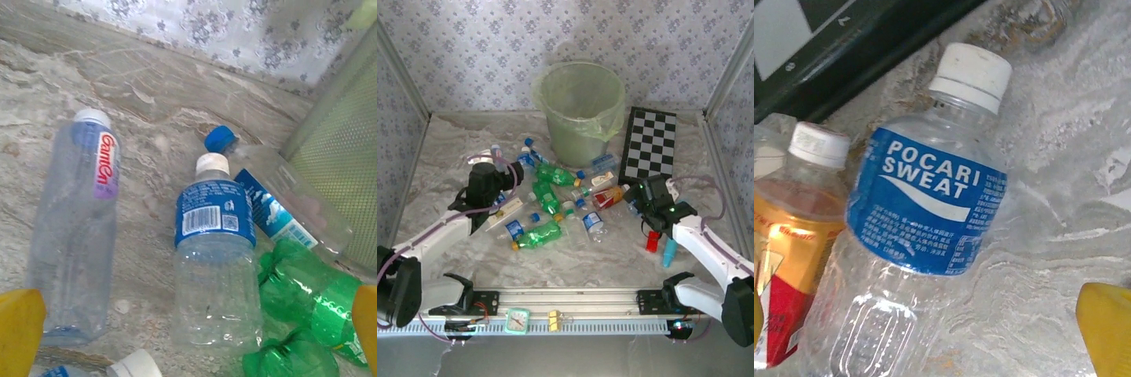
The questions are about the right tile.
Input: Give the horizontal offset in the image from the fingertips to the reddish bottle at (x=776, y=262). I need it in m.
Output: 0.070 meters to the left
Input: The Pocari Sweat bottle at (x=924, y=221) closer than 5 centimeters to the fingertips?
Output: Yes
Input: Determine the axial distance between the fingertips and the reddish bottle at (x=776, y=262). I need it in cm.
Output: Roughly 5.6 centimeters
